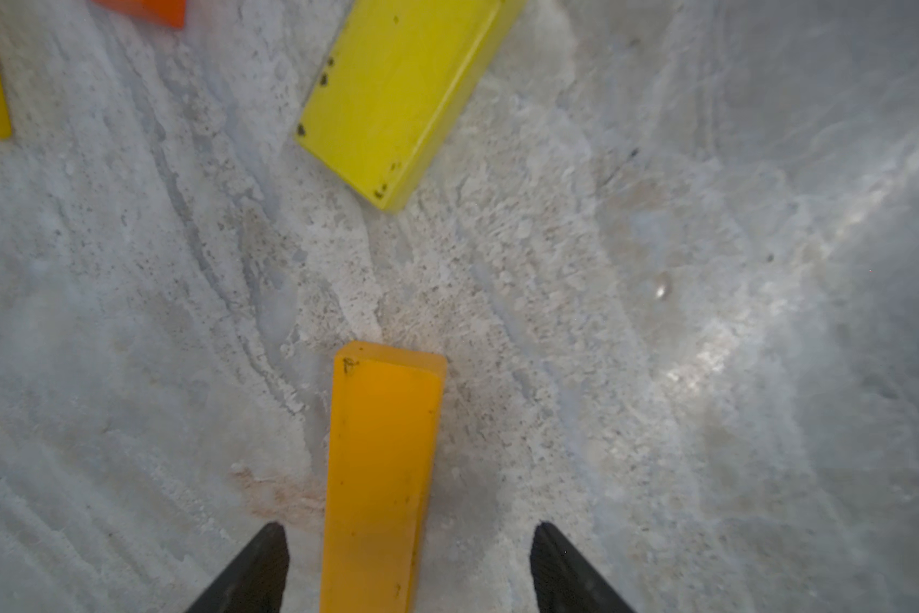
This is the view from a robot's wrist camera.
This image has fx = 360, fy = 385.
The photo places the yellow block near (413, 50) at a depth of 7.7 centimetres.
The tool-frame vertical offset from the gripper line to the yellow block near (413, 50) comes out to 10.3 centimetres up.
